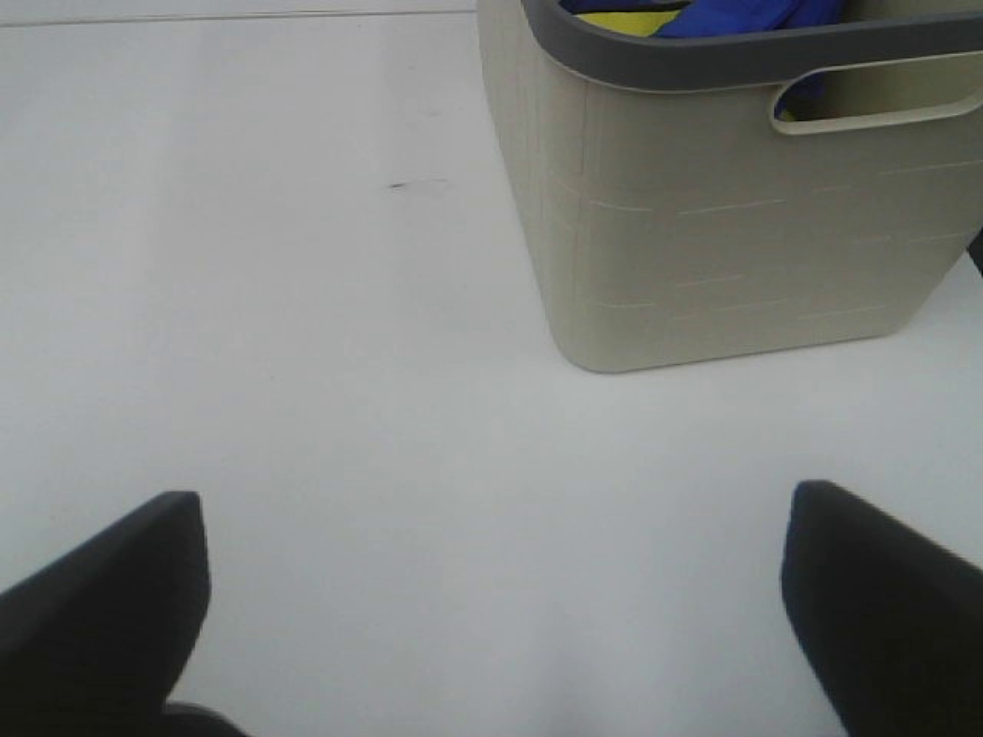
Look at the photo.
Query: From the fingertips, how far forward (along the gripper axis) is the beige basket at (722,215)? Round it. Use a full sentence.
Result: The approach-axis offset between the TCP and the beige basket at (722,215) is 24 centimeters.
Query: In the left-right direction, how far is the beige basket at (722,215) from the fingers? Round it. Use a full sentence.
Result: Compared with the fingertips, the beige basket at (722,215) sits off to the side by 11 centimeters to the right.
